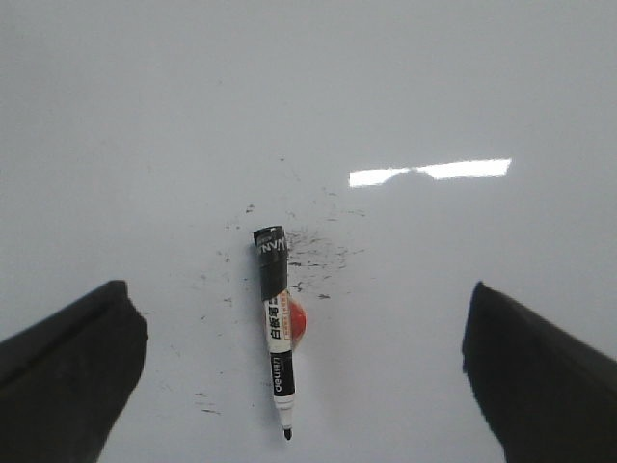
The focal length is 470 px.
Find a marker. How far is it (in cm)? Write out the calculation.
Location: (271, 241)
Edges: (268, 228), (292, 414)
Apparent size = √((292 − 268)² + (414 − 228)²) = 188 px
Actual size ≈ 12.5 cm
Distance = focal length × actual size ÷ apparent size = 470 × 12.5 ÷ 188 = 31.2 cm
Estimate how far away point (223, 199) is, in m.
0.34
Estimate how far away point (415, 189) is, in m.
0.34
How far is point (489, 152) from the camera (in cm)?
33.5
